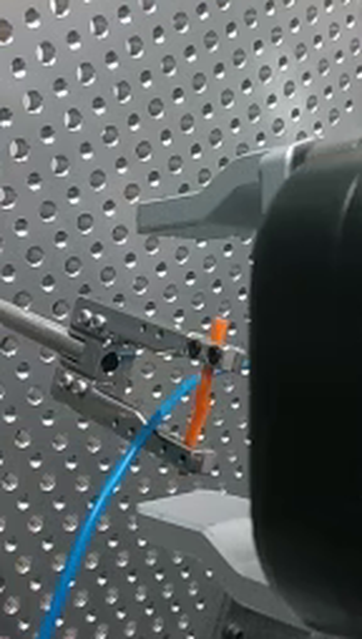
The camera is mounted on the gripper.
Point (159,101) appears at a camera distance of 0.351 metres.
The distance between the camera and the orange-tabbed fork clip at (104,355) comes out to 0.215 metres.
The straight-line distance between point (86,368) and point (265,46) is 0.237 metres.
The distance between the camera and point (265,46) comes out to 0.383 metres.
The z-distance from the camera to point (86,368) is 0.213 metres.
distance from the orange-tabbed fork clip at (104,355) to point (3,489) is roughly 0.156 metres
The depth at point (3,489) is 0.344 metres.
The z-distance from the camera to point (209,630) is 0.459 metres.
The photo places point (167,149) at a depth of 0.358 metres.
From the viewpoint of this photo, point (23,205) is 0.318 metres away.
